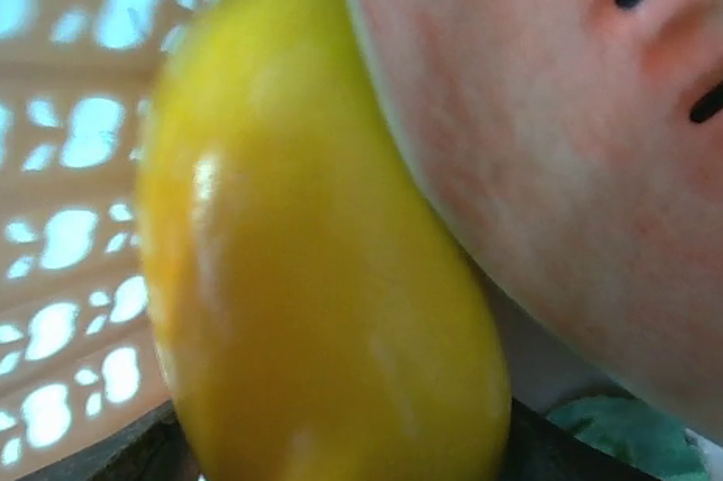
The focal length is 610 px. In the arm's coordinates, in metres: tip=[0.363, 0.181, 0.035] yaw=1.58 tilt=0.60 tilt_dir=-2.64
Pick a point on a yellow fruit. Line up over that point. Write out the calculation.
Yellow fruit: at (327, 341)
Spot straight below the gripper: (345, 398)
Gap right in the picture ≈ 0.010 m, after correcting for the viewing angle (in raw pixels, the point is left of the landing spot)
Gap up in the picture ≈ 0.033 m
Picture right, in the arm's axes = (cos(yaw), sin(yaw)) = (cos(1.58), sin(1.58)) = (-0.009, 1.000)
Picture up, in the arm's axes = (-sin(yaw), cos(yaw)) = (-1.000, -0.009)
Move = gap right × picture right + gap up × picture up = 0.010 × (-0.009, 1.000) + 0.033 × (-1.000, -0.009) = (-0.033, 0.010) m
Target = tip + move = (0.363, 0.181) + (-0.033, 0.010) = (0.330, 0.191) m
Length of the move = √((-0.033)² + 0.010²) = 0.034 m
Already lined up (within 0.02 m)? 0.034 ≥ 0.02, so no
